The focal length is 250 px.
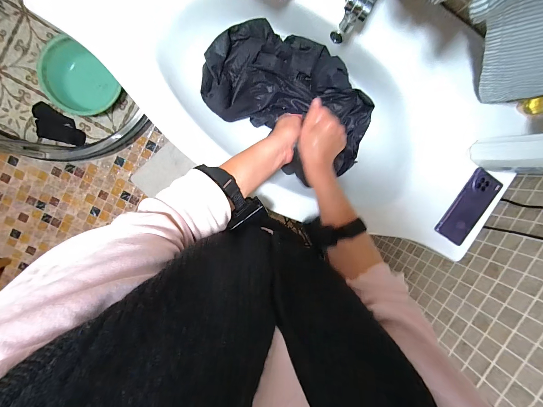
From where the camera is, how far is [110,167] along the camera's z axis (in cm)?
138.7

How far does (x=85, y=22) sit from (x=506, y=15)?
0.724m

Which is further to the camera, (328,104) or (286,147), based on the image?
(328,104)

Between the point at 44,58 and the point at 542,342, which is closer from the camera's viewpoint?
the point at 542,342

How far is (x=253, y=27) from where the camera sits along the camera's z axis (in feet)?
1.802

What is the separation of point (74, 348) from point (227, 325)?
0.326ft

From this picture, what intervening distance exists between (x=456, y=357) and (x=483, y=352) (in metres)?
0.064

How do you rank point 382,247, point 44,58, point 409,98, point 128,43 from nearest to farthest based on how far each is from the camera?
point 128,43
point 409,98
point 382,247
point 44,58

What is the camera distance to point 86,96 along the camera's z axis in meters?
1.349

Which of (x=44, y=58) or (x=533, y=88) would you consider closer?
(x=533, y=88)

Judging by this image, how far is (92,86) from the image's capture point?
134.9cm

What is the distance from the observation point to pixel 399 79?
20.77 inches

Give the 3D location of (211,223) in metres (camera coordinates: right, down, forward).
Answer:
(-0.085, 0.028, 0.350)

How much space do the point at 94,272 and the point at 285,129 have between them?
1.085ft

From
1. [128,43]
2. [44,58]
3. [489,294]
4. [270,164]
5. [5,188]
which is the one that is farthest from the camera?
[5,188]

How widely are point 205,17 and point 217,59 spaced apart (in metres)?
0.080

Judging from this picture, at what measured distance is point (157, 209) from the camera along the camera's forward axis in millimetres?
310

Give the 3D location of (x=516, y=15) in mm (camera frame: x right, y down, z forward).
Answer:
(384, -295, 389)

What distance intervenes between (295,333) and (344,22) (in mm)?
493

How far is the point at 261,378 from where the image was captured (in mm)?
172

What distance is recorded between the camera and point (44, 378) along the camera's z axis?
0.360ft

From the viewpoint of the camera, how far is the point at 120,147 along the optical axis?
1.370m

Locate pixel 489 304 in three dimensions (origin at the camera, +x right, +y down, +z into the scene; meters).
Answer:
(0.527, 0.244, 0.601)
